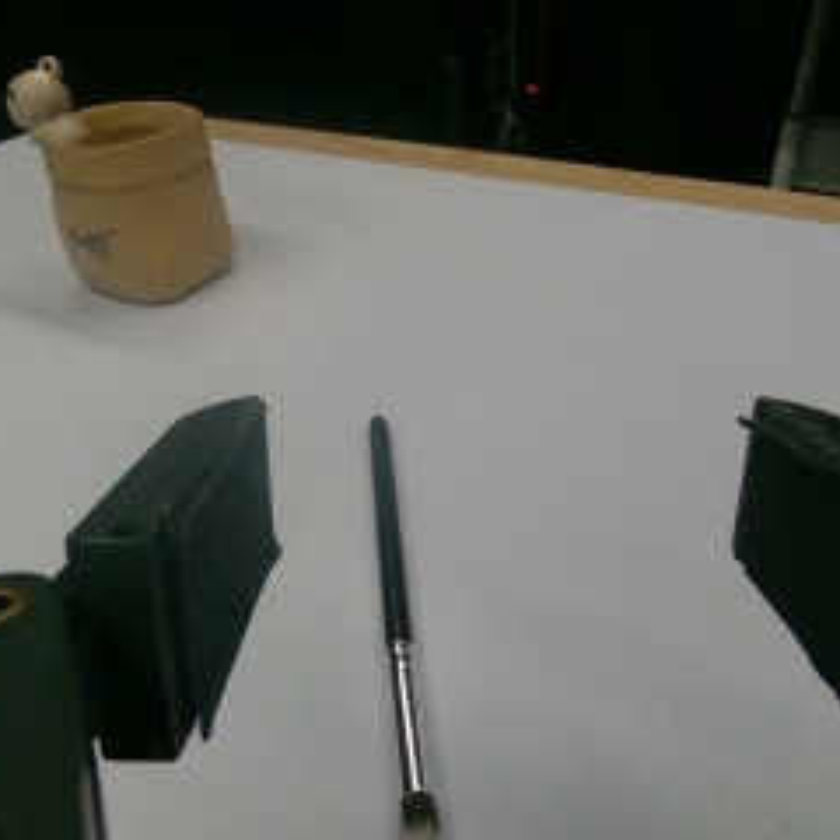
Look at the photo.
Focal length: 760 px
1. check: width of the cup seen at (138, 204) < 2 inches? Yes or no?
No
